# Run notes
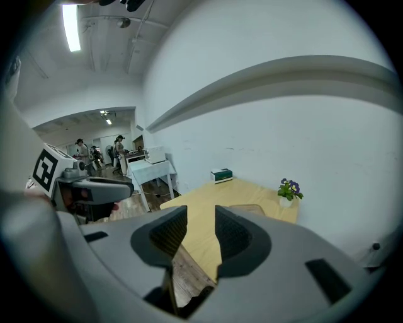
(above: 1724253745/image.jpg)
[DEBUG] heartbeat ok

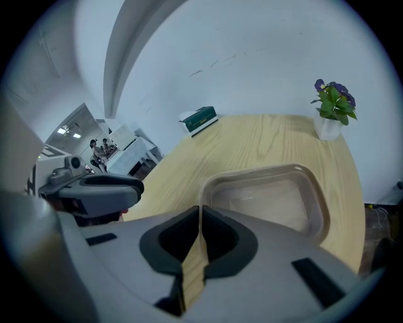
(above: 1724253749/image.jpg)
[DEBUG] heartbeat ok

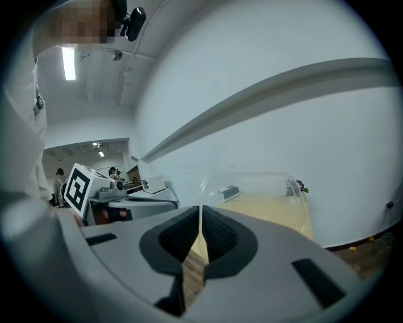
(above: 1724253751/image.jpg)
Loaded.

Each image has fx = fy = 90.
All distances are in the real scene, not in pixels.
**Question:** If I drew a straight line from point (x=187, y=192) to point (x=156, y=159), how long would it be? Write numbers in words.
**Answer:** one hundred centimetres

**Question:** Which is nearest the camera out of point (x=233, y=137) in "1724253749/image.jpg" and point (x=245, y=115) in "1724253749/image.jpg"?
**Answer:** point (x=233, y=137) in "1724253749/image.jpg"

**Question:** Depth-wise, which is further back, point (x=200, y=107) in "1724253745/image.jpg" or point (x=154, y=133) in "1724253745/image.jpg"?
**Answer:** point (x=154, y=133) in "1724253745/image.jpg"

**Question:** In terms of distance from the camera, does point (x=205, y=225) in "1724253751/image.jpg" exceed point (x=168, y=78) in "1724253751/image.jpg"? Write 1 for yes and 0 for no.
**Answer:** 0

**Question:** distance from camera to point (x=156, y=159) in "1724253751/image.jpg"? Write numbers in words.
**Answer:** one hundred eighty-three centimetres

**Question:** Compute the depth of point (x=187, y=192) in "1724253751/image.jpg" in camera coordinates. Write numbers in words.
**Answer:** one hundred thirty centimetres

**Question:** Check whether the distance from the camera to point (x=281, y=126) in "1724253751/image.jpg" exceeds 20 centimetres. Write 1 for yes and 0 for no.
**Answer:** 1

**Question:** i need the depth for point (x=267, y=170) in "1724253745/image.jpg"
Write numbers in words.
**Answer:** fifty-eight centimetres

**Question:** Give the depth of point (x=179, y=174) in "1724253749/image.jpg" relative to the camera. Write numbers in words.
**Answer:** twenty-eight centimetres

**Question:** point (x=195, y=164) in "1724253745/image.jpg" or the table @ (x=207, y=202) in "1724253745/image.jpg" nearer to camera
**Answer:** the table @ (x=207, y=202) in "1724253745/image.jpg"

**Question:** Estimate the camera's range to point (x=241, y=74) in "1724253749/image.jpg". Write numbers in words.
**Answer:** twenty-eight centimetres

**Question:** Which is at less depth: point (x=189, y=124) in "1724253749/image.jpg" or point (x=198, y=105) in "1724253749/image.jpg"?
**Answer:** point (x=189, y=124) in "1724253749/image.jpg"

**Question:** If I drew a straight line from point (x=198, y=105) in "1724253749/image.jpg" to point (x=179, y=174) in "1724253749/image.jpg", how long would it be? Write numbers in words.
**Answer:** forty-two centimetres

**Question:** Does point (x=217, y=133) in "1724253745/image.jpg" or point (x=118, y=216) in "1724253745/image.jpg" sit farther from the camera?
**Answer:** point (x=118, y=216) in "1724253745/image.jpg"

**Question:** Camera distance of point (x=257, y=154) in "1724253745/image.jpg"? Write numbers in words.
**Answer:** sixty-one centimetres

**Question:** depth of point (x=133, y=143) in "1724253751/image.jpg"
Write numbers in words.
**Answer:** two hundred twenty-four centimetres

